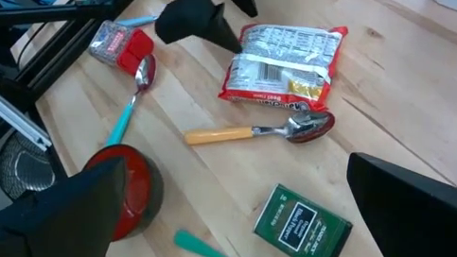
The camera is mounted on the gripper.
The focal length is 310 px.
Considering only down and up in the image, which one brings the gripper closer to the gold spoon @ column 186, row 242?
down
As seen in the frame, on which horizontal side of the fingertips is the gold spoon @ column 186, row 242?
left
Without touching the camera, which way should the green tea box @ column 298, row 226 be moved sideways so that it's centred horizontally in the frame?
left
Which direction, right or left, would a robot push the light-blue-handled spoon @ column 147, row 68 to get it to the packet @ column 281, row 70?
right
